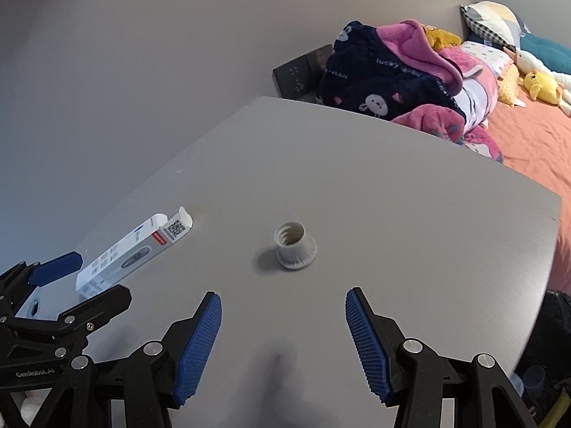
When adding a border on one side to centre the open white carton @ (135, 254), which side is left without a border, right or left?
Answer: Right
Which direction, right or left, would you tug the open white carton @ (135, 254) to get it farther from the middle of the image?
Answer: Left
